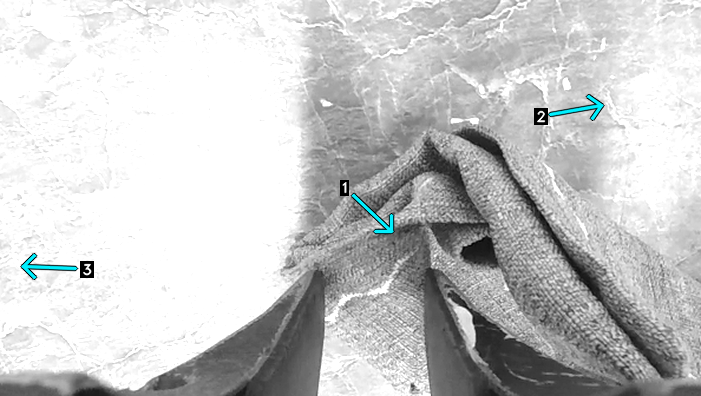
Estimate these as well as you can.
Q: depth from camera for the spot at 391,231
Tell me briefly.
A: Maybe 5.9 inches.
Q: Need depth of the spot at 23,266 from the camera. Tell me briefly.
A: About 6.7 inches from the camera.
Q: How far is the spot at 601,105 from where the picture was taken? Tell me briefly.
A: 6.4 inches, roughly.
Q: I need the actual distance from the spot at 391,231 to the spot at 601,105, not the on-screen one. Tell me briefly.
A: Roughly 3.2 inches in a straight line.
